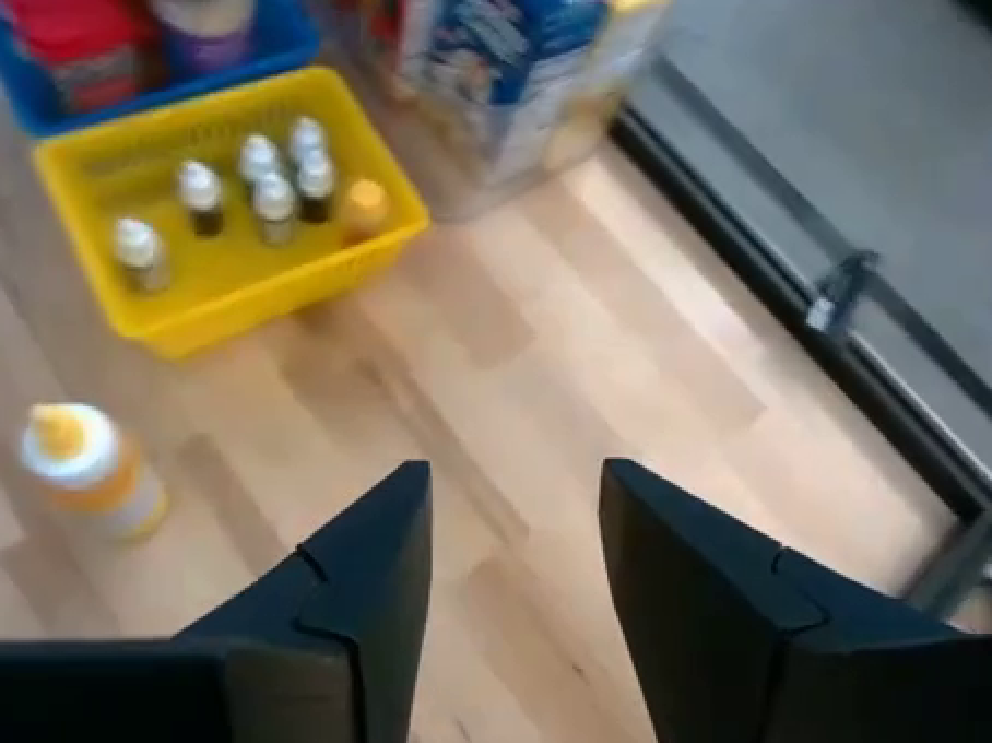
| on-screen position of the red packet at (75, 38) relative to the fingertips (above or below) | above |
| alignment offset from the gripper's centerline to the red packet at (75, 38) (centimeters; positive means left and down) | +18.6, -8.7 |
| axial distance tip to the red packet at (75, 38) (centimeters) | 25.4 |
